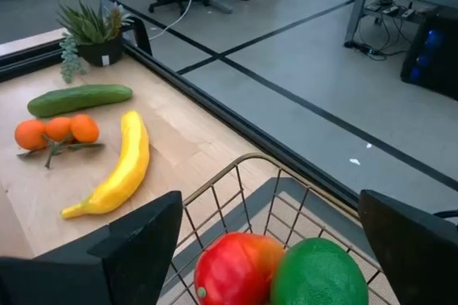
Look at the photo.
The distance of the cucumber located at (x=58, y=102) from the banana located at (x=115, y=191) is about 9.2 inches.
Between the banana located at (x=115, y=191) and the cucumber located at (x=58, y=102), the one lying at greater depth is the cucumber.
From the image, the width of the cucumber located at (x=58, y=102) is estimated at 1.4 inches.
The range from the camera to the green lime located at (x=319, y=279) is 6.8 inches.
